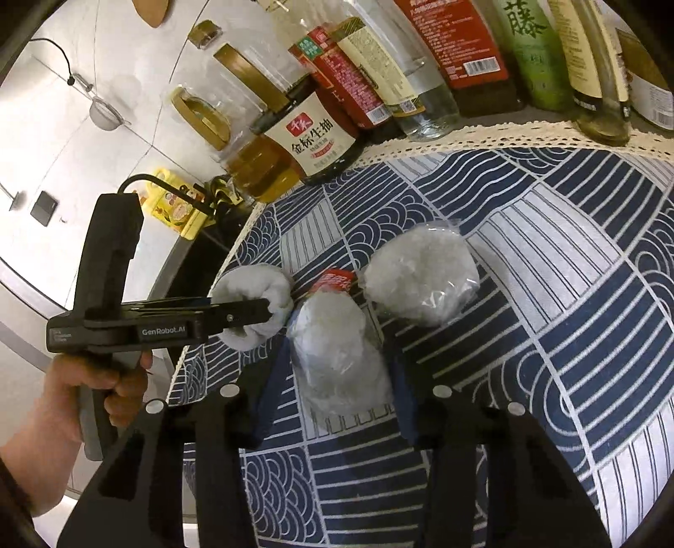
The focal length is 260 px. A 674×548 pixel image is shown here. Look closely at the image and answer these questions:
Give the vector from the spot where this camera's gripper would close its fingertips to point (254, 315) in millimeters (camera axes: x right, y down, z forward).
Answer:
(-61, -10, 60)

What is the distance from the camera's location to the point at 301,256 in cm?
25.1

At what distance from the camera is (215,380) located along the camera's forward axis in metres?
0.25

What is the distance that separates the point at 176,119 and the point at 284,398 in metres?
0.64

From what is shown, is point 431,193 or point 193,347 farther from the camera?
point 193,347

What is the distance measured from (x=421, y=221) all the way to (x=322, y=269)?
0.299 ft

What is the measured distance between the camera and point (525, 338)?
9.6 centimetres

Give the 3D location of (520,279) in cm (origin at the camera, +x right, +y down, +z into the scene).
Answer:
(9.7, 0.0, 11.0)

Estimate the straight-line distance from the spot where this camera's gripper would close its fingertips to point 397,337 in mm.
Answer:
39

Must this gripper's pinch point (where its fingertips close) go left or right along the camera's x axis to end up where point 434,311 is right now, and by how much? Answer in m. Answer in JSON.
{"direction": "right", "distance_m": 0.043}

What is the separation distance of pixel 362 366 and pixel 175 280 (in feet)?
2.45

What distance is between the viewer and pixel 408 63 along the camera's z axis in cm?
14.9

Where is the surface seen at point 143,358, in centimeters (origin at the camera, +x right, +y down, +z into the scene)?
(-13.7, 5.7, 14.4)

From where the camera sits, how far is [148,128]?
510 millimetres

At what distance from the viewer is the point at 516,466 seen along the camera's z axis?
41 millimetres

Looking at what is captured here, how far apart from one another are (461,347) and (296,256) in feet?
0.60

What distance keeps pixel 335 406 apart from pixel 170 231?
2.736 ft

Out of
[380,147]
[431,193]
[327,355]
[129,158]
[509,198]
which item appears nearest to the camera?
[327,355]

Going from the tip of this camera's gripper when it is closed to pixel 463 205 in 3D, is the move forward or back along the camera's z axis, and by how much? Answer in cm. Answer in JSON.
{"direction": "forward", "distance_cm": 2.6}

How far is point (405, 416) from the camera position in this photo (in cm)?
7.4

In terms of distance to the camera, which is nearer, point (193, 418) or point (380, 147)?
point (193, 418)

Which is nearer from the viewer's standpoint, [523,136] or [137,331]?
[137,331]

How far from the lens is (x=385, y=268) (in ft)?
0.39

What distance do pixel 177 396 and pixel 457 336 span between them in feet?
1.17

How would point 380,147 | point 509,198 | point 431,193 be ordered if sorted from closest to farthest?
point 509,198 → point 431,193 → point 380,147

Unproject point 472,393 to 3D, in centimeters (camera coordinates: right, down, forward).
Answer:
(6.5, 5.4, 10.1)

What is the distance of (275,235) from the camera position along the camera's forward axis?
1.039 feet
